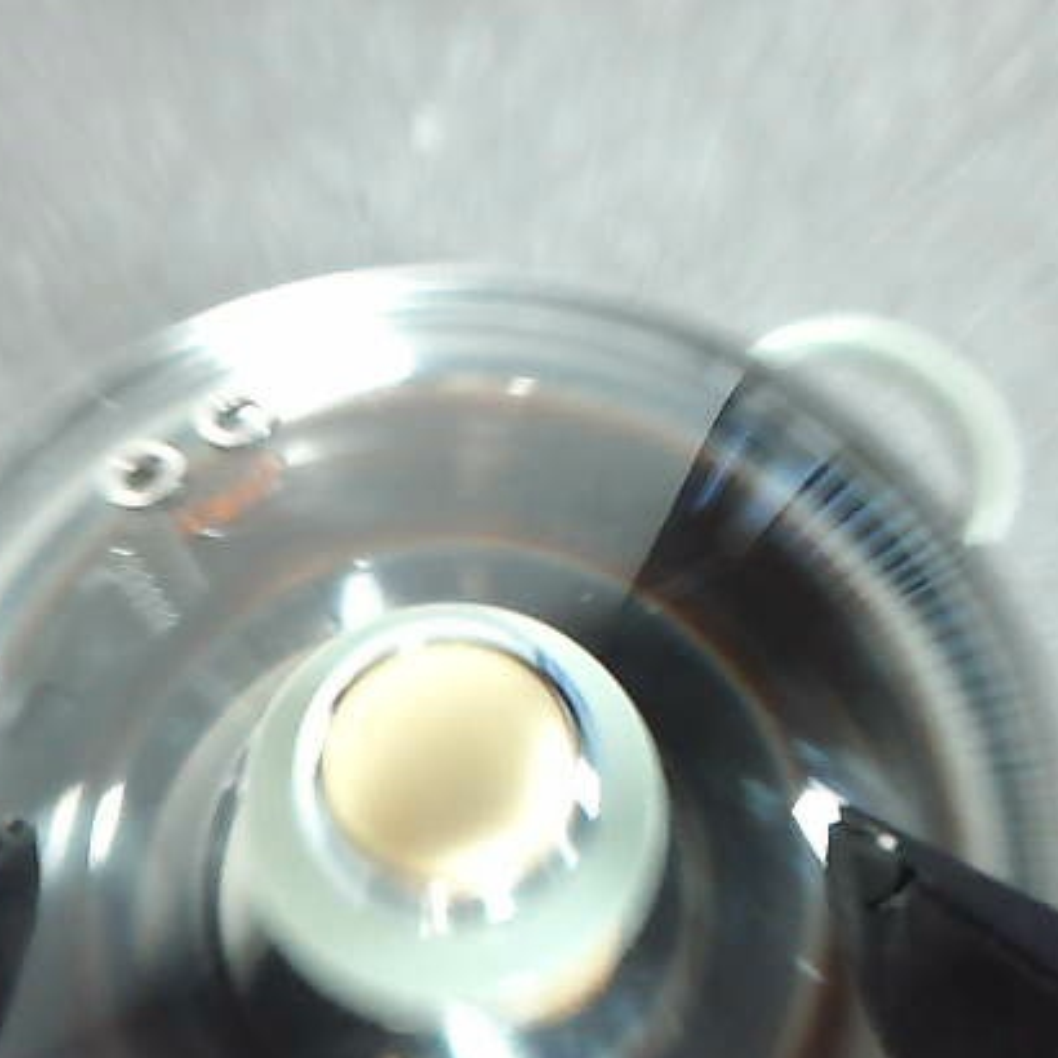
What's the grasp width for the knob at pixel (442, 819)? About 7.1 centimetres, judging by the image.
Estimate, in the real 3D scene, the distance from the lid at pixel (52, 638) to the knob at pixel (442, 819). They're about 12.0 centimetres apart.
